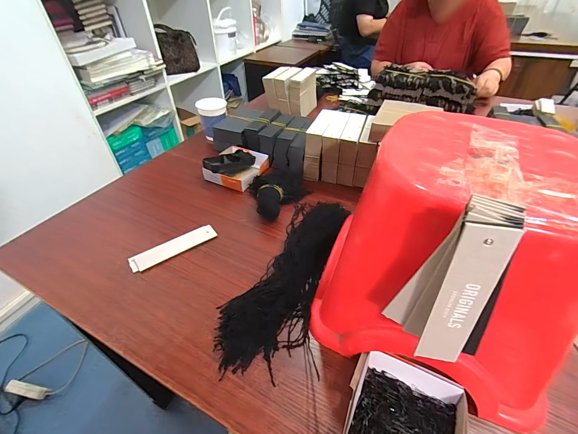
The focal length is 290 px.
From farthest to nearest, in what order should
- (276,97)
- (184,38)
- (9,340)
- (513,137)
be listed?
(184,38) → (9,340) → (276,97) → (513,137)

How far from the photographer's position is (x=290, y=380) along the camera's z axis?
0.32 meters

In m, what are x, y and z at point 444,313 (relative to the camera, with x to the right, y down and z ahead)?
(0.113, 0.070, 0.207)

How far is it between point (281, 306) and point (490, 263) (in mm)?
253

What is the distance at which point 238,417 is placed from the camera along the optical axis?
0.963 ft

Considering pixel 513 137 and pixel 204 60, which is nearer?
pixel 513 137

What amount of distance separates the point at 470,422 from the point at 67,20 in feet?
5.82

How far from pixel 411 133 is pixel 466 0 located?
1.19 m

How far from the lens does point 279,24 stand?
2310 mm

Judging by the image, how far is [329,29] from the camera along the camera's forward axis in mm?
2396

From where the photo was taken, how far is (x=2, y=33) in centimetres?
79.8

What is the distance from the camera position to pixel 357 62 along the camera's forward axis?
2.25 meters

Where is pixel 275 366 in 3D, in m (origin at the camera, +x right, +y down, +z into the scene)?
(-0.016, 0.174, 0.331)

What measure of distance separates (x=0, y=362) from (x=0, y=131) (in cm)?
85.9

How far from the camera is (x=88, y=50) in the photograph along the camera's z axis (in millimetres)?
1134

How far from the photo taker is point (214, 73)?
182.4 centimetres

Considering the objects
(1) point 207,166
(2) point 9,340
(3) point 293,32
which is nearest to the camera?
(1) point 207,166

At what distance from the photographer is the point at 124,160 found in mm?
1477

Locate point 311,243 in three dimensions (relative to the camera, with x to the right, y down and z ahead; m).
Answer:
(0.034, 0.040, 0.439)

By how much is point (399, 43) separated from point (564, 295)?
1353mm

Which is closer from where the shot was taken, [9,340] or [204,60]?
[9,340]

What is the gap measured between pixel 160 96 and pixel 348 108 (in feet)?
3.86

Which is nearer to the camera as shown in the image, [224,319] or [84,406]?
[224,319]
